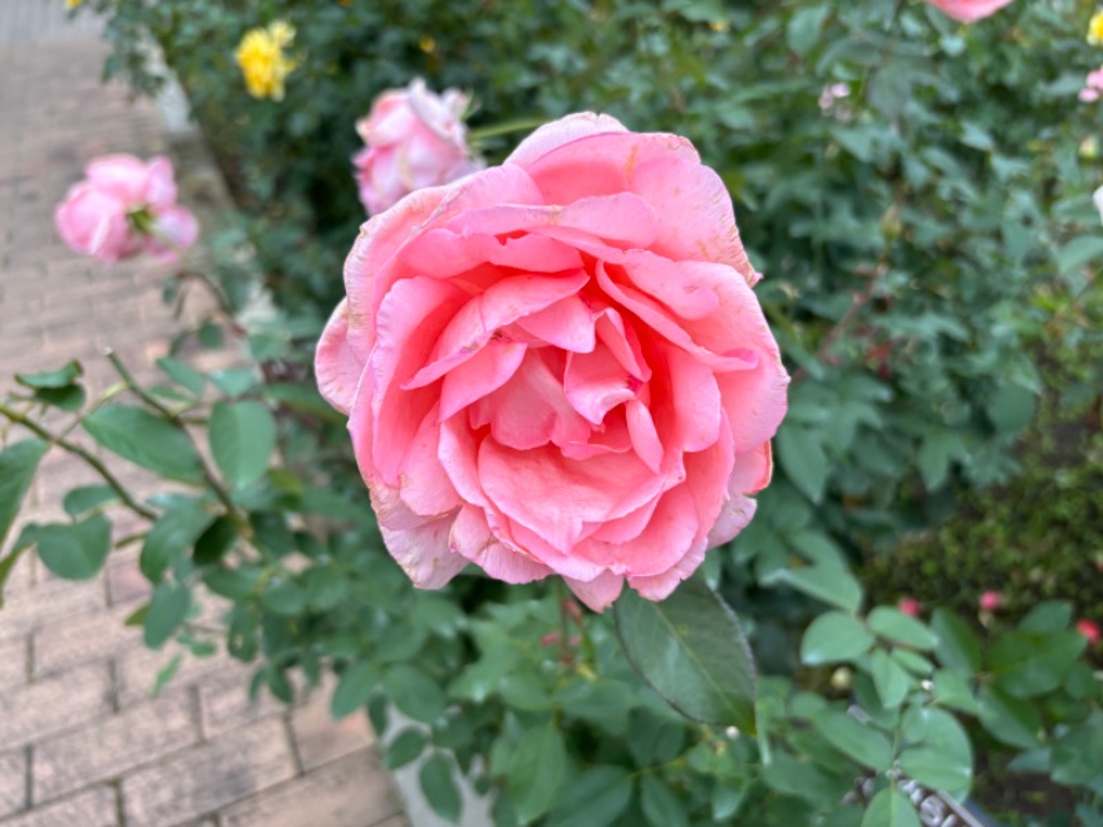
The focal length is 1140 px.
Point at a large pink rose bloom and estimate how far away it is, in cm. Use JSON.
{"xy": [560, 365], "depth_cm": 31.2}
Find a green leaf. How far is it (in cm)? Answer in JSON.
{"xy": [691, 654], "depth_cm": 33.0}
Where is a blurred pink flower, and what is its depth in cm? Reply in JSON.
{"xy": [126, 211], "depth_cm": 56.2}
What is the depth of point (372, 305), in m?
0.291
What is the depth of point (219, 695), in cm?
77.3
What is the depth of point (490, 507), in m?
0.296
